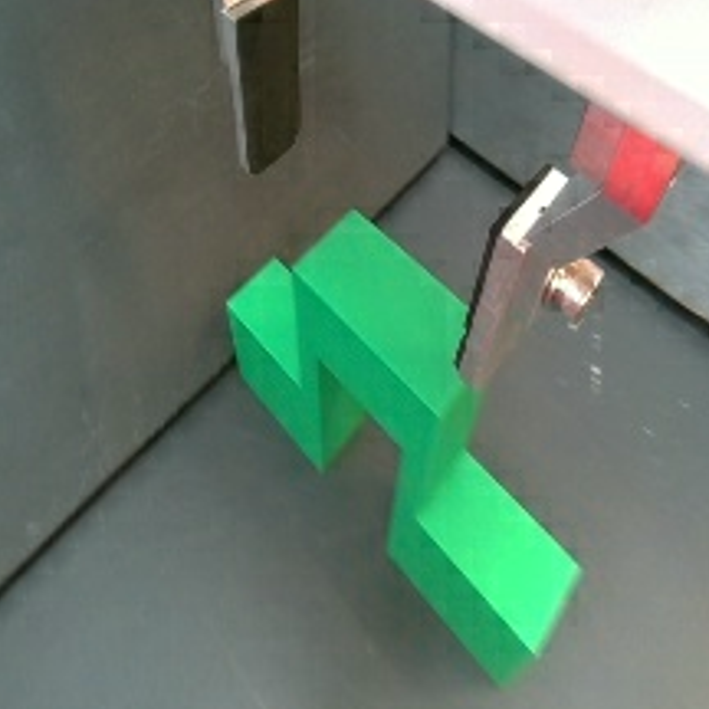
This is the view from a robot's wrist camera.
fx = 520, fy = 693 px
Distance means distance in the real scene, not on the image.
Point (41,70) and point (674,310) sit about 333 mm from each other.
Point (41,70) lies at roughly 208 mm from the camera.
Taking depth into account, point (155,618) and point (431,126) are 264 mm apart.
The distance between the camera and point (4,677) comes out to 201 mm.
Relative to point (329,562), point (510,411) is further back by 37 mm.
